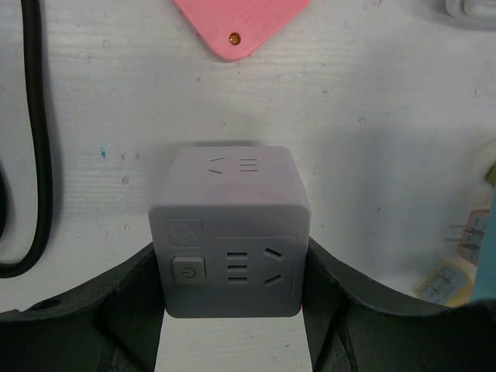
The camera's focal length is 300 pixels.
1. In this image, how far are the gripper's fingertips from the white power block @ x=229, y=213, in cm?
4.6 cm
